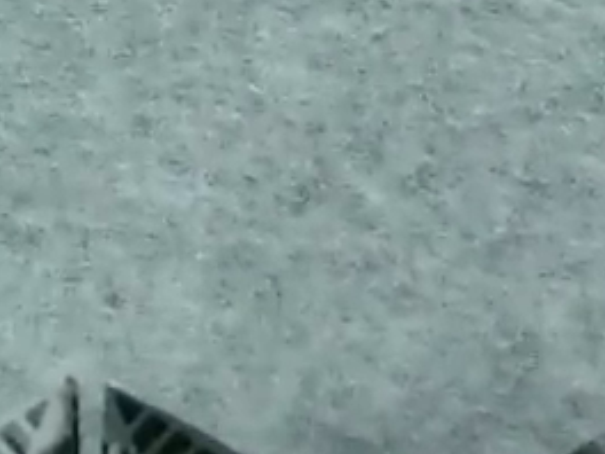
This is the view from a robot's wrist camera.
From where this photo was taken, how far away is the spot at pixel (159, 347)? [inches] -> 7.8
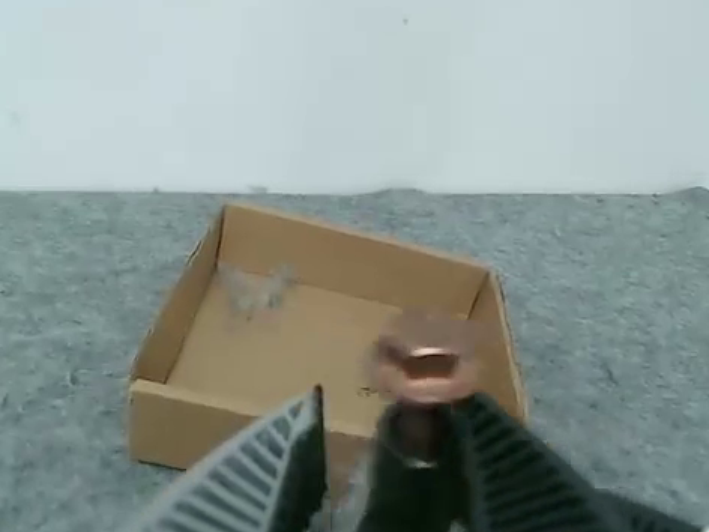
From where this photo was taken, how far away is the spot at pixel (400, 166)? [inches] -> 24.6
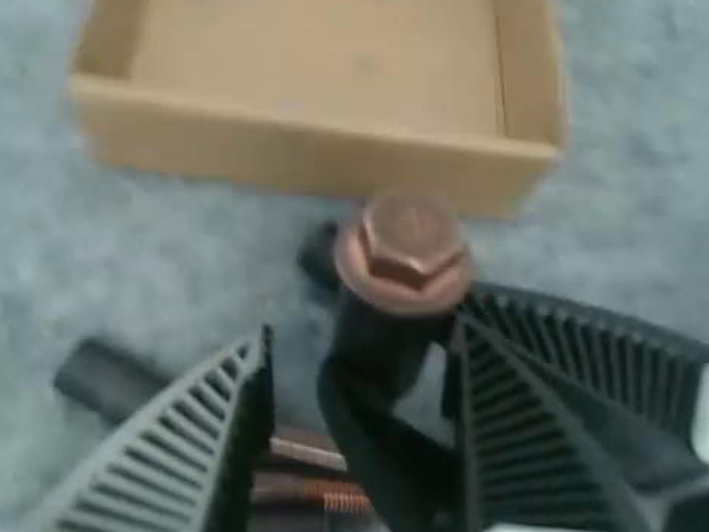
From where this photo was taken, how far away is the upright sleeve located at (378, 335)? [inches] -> 4.6
